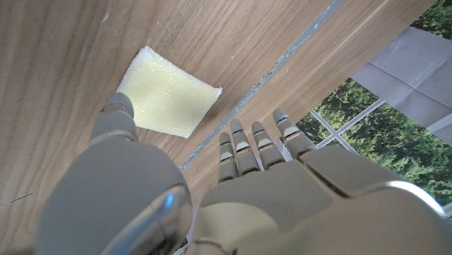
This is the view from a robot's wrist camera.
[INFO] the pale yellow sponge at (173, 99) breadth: 0.105 m
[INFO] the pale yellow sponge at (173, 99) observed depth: 0.182 m
